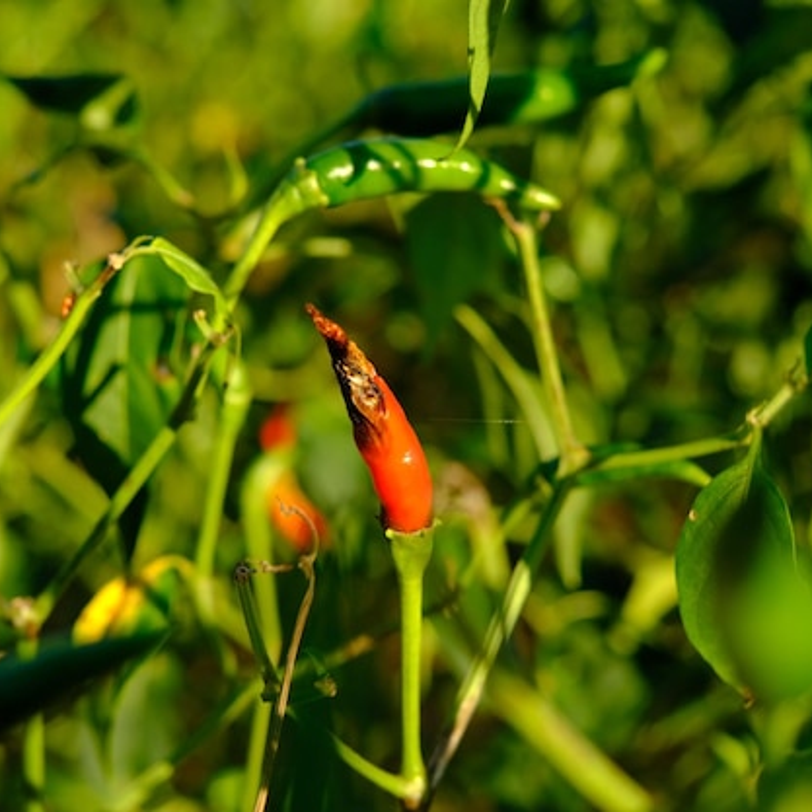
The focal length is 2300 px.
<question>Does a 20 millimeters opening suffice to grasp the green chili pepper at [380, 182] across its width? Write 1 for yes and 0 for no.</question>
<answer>1</answer>
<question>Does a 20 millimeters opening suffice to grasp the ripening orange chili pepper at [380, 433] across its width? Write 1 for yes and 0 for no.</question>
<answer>1</answer>
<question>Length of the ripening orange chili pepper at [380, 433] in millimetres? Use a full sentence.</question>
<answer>The true length of the ripening orange chili pepper at [380, 433], not its pixel size, is 37 millimeters.</answer>
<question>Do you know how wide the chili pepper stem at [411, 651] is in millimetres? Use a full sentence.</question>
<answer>A gripper closing on the chili pepper stem at [411, 651] needs an opening of about 3 millimeters.</answer>
